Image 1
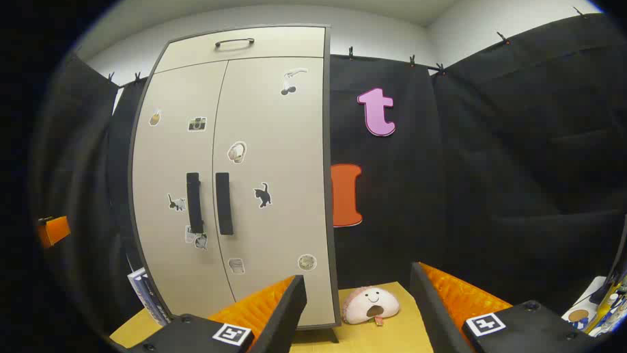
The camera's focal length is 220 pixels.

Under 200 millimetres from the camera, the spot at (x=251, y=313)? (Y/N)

Y.

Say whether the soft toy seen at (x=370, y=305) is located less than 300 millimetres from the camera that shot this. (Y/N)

N.

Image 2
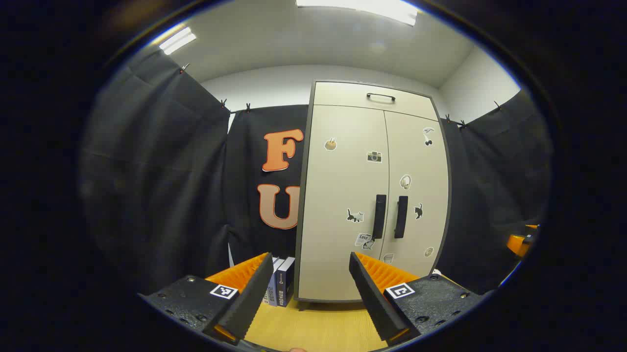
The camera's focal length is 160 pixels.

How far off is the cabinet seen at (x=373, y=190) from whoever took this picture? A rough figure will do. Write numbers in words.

Four hundred forty-five millimetres.

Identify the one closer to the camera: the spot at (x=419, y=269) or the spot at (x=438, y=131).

The spot at (x=419, y=269).

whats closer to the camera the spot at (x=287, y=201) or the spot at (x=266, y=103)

The spot at (x=287, y=201).

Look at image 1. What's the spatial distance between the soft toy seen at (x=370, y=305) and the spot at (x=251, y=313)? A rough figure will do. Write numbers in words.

Seven hundred sixty-three millimetres.

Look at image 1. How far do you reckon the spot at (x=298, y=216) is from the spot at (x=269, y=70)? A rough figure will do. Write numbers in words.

Four hundred twenty-four millimetres.

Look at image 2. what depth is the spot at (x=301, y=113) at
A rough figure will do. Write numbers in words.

One thousand one hundred eighty-five millimetres.

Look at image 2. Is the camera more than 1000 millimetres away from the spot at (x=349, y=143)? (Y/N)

N.

